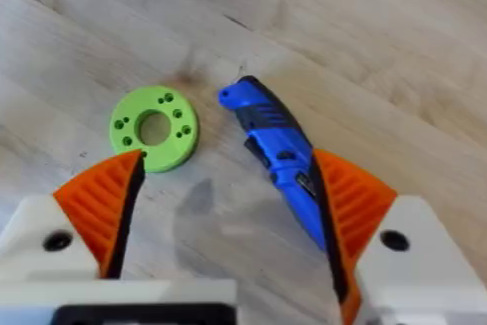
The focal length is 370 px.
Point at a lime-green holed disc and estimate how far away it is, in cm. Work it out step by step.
Pixel: (151, 100)
Opposite edges: (110, 129), (198, 129)
Apparent span = 198 - 110 = 88 px
Real span: about 8.8 cm
Depth = focal length * real span / apparent span = 370 * 8.8 / 88 = 37.0 cm
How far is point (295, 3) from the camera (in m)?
0.400
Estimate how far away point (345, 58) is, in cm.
38.7
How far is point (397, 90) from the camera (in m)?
0.378
